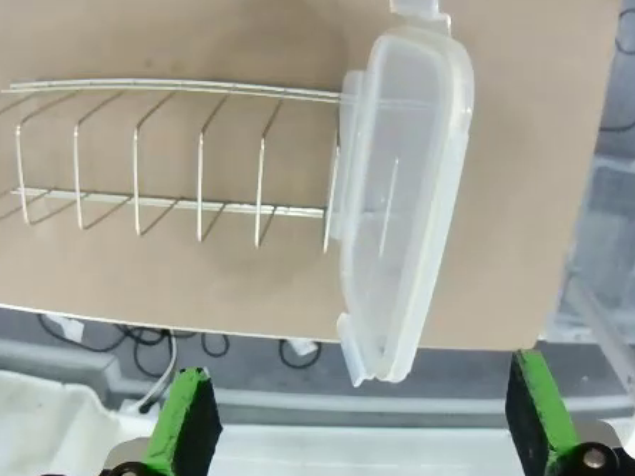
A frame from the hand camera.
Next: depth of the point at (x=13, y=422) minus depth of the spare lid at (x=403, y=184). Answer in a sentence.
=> Behind the spare lid at (x=403, y=184), at a greater camera distance, sits the point at (x=13, y=422), by 1118 millimeters.
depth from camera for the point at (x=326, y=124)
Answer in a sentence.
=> The distance from the camera to the point at (x=326, y=124) comes out to 361 millimeters.
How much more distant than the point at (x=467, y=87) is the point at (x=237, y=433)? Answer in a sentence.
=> The camera's distance to the point at (x=237, y=433) is greater than its distance to the point at (x=467, y=87) by 1309 millimeters.
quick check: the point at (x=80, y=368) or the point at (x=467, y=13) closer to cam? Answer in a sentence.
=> In the depth comparison of the point at (x=80, y=368) and the point at (x=467, y=13), the closer one is the point at (x=467, y=13).
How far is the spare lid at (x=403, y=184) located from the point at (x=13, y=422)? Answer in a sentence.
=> The distance of the spare lid at (x=403, y=184) from the point at (x=13, y=422) is about 1618 millimeters.
